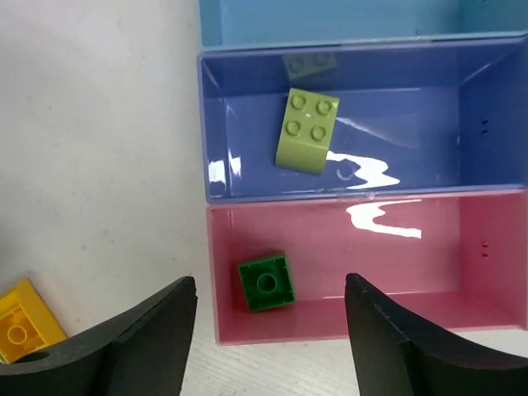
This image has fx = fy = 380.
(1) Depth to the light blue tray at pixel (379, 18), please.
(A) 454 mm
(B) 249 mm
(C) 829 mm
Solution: (B) 249 mm
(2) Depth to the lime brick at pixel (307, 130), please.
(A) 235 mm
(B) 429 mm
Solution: (A) 235 mm
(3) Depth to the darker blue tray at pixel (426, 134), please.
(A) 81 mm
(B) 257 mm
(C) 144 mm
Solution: (B) 257 mm
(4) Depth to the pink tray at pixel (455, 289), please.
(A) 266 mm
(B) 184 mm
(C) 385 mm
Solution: (A) 266 mm
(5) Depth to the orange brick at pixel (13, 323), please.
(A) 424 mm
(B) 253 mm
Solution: (B) 253 mm
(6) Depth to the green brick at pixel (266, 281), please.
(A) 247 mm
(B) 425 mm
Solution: (A) 247 mm
